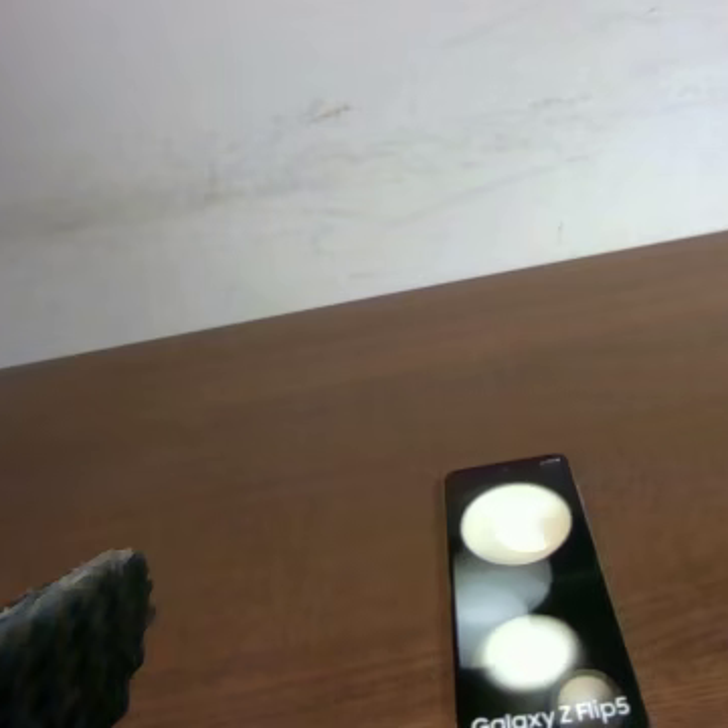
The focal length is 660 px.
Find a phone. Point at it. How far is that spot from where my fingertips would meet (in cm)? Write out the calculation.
Where the fingertips would meet: at (457, 597), depth ≈ 9.5 cm
Phone: at (540, 658), depth ≈ 26.8 cm
Ahead = object depth − fingertip depth = 26.8 − 9.5 = 17.3 cm
Right of the fingertips ≈ 3.2 cm
Down from the fingertips ≈ 8.6 cm
Straight-line distance = √(ahead² + right² + down²) = √(17.3² + 3.2² + 8.6²) = 19.6 cm
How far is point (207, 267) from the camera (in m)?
0.601
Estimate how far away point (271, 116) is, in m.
0.542
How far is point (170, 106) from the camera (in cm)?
53.1
